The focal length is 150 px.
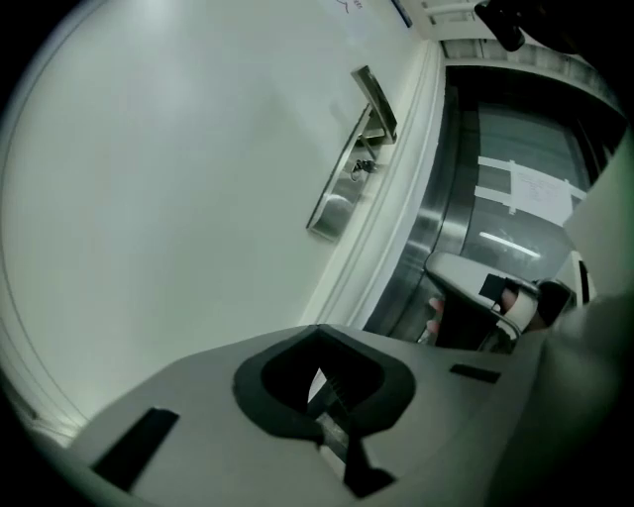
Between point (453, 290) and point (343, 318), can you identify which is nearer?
point (453, 290)

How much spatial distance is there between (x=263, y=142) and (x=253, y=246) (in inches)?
5.14

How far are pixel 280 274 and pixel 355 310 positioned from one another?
20.3 centimetres

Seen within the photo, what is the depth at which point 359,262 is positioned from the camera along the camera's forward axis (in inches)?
11.61

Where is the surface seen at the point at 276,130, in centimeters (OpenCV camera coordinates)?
(-4.9, -14.9, 15.0)

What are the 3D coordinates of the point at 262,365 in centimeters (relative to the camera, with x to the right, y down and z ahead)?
(-2.4, 5.1, 5.4)

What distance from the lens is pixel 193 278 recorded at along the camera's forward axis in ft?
0.495

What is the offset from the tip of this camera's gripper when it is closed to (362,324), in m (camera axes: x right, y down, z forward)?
(0.149, 0.199, 0.367)

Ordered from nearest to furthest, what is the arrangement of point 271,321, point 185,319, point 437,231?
point 185,319 < point 271,321 < point 437,231

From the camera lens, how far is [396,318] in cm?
46.6

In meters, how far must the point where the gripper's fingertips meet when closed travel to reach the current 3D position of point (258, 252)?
0.135

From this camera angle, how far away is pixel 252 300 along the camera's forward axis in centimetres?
21.6

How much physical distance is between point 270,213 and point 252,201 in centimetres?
2.9

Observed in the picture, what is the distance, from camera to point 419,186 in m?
0.421

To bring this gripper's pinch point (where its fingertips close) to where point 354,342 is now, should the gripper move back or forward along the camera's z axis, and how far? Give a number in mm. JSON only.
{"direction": "back", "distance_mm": 33}

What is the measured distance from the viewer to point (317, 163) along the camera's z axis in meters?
0.203

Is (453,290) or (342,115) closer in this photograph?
(453,290)

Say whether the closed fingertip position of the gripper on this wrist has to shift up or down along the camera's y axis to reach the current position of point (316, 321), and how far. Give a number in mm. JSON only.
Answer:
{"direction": "down", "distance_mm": 90}

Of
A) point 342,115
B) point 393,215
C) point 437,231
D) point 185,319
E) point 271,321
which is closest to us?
point 185,319

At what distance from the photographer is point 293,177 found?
7.48 inches

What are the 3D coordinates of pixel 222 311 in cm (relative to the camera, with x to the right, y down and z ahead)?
(-13.7, 8.7, 18.8)

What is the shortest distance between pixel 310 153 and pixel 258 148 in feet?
0.249

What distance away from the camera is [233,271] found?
0.183 metres

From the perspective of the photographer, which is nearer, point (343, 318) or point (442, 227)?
point (343, 318)

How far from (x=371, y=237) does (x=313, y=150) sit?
7.62 inches

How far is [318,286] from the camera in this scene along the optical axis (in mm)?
293

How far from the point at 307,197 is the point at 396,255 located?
38.6 centimetres
